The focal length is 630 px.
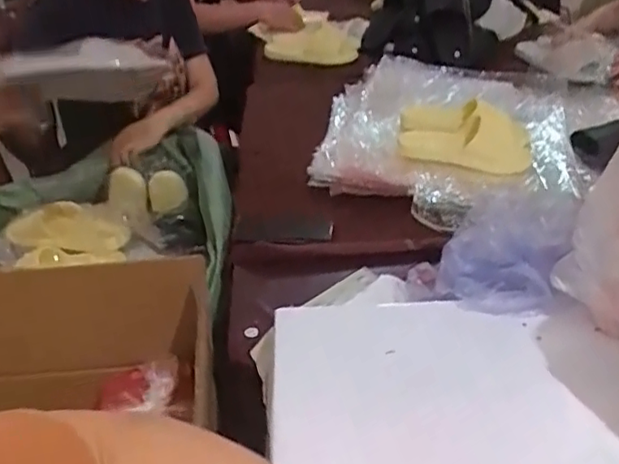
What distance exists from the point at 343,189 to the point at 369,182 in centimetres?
5.0

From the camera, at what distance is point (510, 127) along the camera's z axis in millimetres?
1226

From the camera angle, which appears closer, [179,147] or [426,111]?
[426,111]

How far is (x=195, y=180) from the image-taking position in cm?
138.3

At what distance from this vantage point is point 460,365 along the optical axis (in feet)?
2.272

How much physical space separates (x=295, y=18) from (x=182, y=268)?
1839 mm

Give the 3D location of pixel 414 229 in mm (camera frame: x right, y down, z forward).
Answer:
(174, -3, 1048)

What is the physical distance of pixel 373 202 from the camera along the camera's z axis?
111.6 cm

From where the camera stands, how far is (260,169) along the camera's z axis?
4.206 feet

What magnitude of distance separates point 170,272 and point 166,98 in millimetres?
846

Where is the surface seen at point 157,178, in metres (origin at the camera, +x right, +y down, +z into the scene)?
(-0.333, -0.117, 1.390)

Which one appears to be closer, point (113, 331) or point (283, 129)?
point (113, 331)

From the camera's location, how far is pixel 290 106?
1329 millimetres

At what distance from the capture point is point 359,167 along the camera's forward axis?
45.34 inches

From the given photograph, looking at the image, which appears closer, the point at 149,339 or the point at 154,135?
the point at 149,339

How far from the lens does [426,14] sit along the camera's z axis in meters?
1.699

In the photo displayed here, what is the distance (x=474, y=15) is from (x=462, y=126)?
71.5 centimetres

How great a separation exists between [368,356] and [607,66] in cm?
121.0

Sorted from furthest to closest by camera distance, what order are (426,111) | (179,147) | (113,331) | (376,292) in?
(179,147) > (426,111) > (113,331) > (376,292)

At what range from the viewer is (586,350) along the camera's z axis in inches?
28.92

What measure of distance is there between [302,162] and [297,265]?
1.245ft

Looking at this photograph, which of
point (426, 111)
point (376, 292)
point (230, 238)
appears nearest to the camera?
point (376, 292)

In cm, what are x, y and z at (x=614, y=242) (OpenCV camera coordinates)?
(32.0, 1.1, 66.4)
